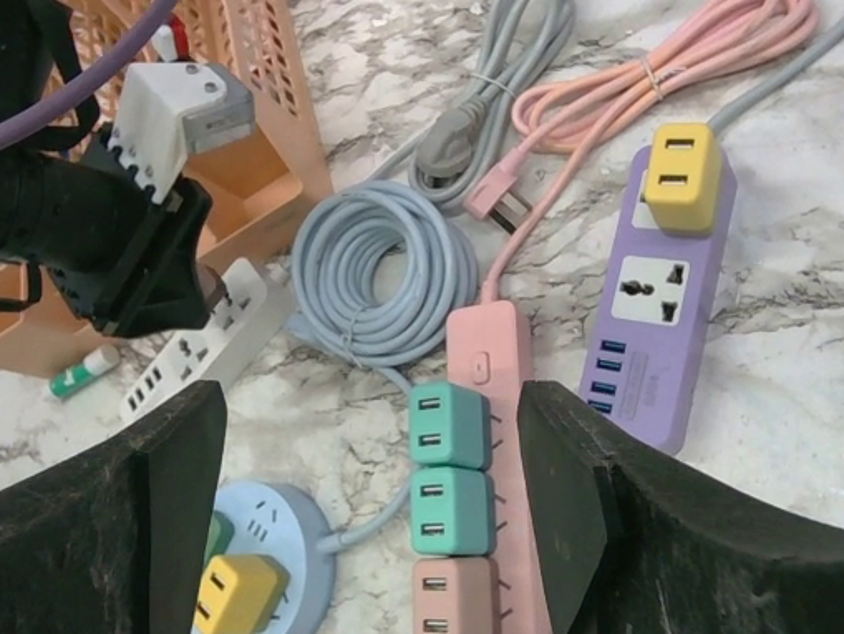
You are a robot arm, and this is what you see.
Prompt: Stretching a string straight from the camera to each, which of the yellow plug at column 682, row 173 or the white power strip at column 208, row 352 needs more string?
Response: The white power strip

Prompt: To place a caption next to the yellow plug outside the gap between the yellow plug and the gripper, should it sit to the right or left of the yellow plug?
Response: Right

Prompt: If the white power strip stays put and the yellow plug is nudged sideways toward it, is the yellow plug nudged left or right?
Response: Left

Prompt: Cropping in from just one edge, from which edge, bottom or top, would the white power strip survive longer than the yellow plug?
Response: Top

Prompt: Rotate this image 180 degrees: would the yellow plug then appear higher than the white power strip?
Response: No

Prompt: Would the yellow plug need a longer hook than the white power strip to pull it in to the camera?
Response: No

